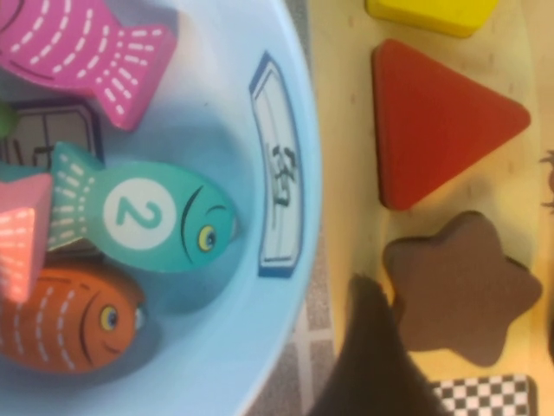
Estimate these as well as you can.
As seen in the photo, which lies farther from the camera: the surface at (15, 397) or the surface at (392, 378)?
surface at (15, 397)

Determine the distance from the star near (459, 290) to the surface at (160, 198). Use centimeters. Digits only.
6.8

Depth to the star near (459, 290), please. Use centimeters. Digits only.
11.6

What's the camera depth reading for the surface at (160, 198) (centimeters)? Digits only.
10.9

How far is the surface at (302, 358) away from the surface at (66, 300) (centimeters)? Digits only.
5.6

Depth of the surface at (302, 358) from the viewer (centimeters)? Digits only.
12.7

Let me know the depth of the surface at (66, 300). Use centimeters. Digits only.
11.1

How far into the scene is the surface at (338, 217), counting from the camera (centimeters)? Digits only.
12.0

